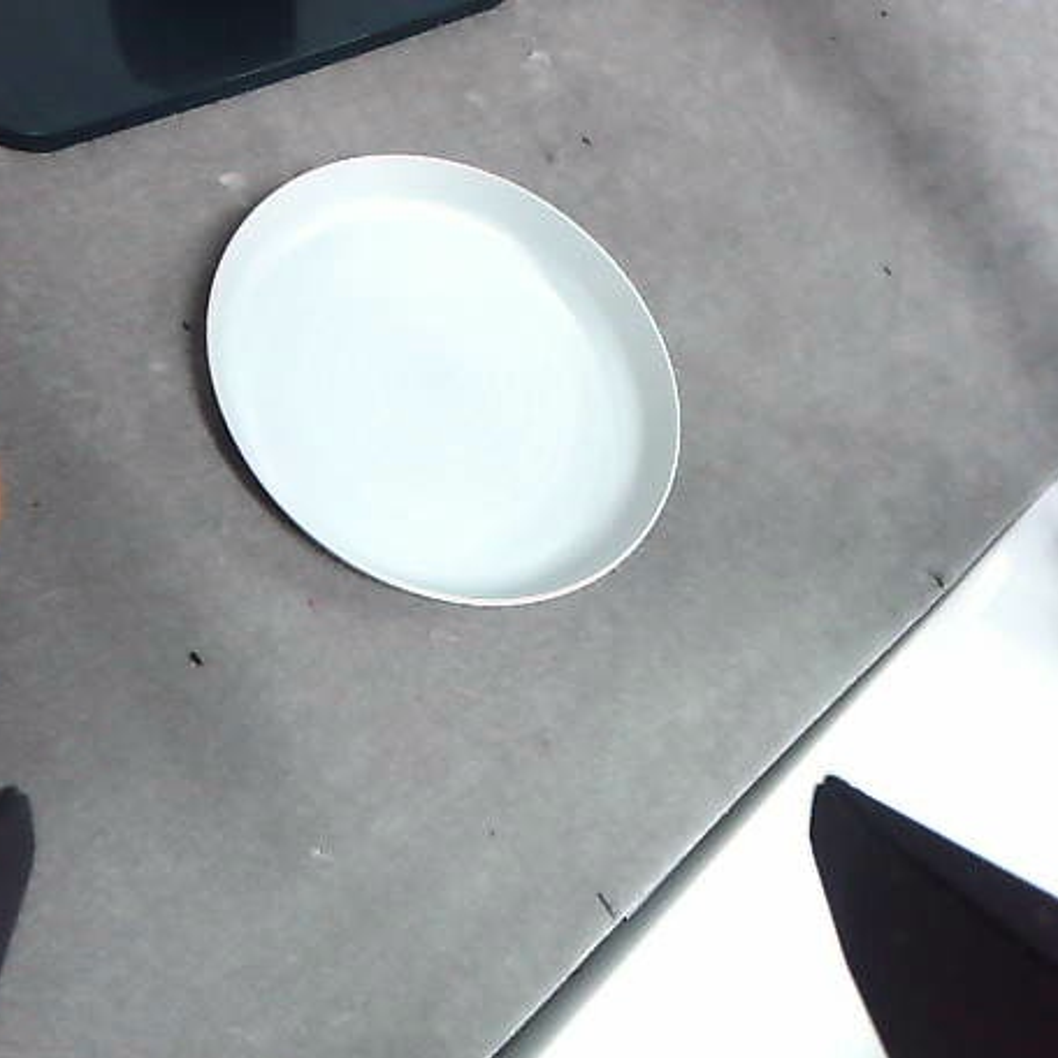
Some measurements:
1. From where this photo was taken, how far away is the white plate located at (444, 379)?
40.6 cm
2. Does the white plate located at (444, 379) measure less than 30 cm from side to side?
yes
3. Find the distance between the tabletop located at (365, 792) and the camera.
34.2 cm
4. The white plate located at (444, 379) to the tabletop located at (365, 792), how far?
16.1 cm
